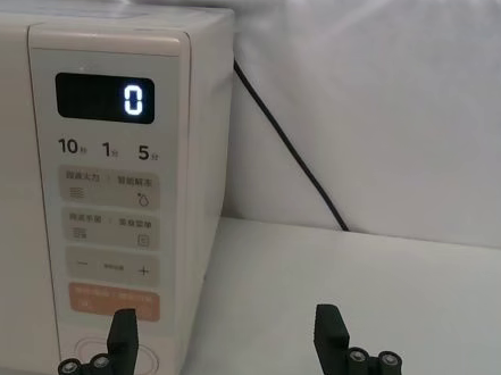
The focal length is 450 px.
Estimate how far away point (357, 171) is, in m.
0.528
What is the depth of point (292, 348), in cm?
37.5
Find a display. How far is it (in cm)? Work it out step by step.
Position in the image: (85, 96)
Endpoints: (57, 95), (153, 101)
Size in the image = sqrt((153 - 57)^2 + (101 - 95)^2) = 96 px
Physical size: about 5.1 cm
Distance = focal length * physical size / size in the image = 450 * 5.1 / 96 = 23.9 cm
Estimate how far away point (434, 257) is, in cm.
51.2
